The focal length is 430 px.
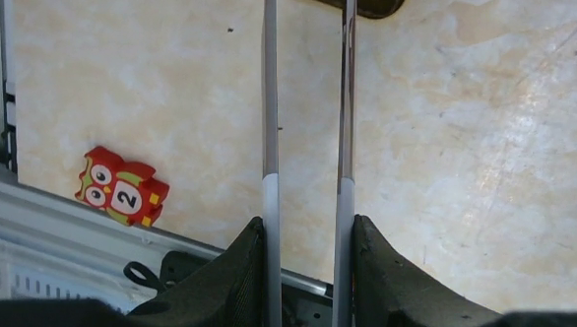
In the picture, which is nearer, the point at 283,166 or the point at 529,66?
the point at 529,66

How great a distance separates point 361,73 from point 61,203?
0.294m

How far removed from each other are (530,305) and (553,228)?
3.13 inches

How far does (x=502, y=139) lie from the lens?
0.301m

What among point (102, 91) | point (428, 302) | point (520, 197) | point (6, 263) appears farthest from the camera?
point (6, 263)

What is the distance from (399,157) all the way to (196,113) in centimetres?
16.1

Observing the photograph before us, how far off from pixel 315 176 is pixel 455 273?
14.7 cm

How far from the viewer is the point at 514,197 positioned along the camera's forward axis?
0.317m

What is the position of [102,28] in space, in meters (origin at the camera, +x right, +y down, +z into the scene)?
(-0.137, -0.100, 0.323)

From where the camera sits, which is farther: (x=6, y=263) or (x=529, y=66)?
(x=6, y=263)

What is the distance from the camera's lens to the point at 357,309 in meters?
0.102

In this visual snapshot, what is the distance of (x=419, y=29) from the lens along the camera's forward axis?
11.11 inches

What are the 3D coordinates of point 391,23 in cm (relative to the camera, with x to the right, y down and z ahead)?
(7.0, -9.5, 28.5)

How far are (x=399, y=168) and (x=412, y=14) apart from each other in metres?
0.113

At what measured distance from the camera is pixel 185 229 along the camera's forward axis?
38.6 centimetres

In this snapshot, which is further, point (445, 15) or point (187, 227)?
point (187, 227)

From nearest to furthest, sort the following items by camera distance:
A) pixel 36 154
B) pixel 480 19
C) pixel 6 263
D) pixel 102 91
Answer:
1. pixel 480 19
2. pixel 102 91
3. pixel 36 154
4. pixel 6 263

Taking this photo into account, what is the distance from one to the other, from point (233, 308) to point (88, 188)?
0.330 metres

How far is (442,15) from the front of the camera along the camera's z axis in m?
0.276

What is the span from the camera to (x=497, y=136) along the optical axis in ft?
0.988

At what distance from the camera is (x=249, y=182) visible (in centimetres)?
35.4

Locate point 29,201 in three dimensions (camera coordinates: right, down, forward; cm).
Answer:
(-23.9, 3.5, 40.2)

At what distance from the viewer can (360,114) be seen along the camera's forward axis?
1.029ft
